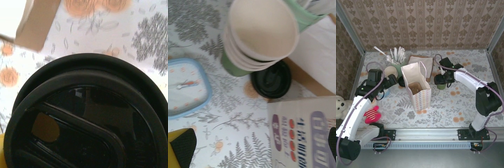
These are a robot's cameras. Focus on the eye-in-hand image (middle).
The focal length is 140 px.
[INFO] fingertip distance (the black lid @ <273, 79>): 9 inches
